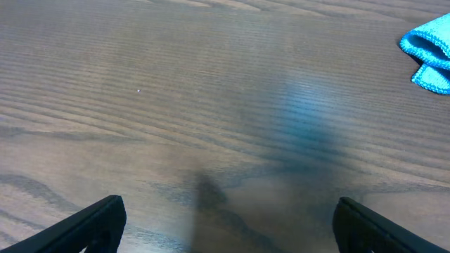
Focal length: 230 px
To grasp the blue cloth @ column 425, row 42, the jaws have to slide right.
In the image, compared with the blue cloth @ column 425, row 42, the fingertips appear lower.
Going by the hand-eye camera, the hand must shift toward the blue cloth up.
